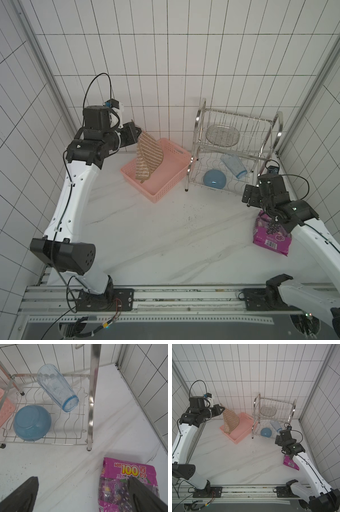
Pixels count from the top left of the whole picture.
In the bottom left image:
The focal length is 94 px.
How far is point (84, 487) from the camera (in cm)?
28.4
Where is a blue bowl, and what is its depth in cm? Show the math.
Position in the image: (32, 422)
Edge pixels: (18, 411), (46, 434)
Span in the image = √((46 - 18)² + (434 - 411)²) = 36 px
Actual span ≈ 10.3 cm
Distance from the camera = focal length × actual span / span in the image = 94 × 10.3 / 36 = 26.9 cm
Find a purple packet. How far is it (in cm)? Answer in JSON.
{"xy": [126, 470], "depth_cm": 24.5}
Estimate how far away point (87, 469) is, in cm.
30.3
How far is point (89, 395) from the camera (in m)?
0.199
